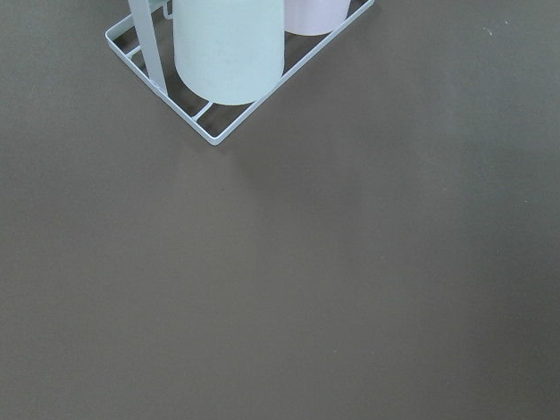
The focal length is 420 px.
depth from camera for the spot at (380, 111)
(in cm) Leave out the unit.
39.0
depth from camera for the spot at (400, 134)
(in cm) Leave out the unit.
38.8
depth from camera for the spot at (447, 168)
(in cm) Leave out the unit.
38.8
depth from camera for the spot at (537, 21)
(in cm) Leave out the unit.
44.8
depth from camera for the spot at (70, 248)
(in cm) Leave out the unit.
31.8
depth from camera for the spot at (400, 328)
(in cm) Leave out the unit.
34.6
